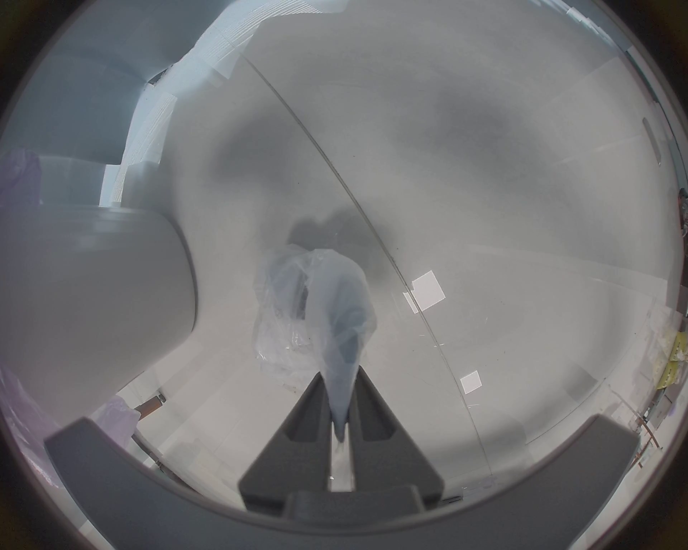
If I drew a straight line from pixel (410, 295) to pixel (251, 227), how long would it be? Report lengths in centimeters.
About 14.3 cm, straight-line.
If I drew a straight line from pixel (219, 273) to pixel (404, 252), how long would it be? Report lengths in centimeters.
About 17.2 cm, straight-line.
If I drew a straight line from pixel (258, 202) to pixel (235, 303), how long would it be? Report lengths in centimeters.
About 10.0 cm, straight-line.
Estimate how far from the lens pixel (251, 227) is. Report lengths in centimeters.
Roughly 14.8 cm.
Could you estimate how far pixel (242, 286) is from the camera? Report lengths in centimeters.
Approximately 16.2 cm.
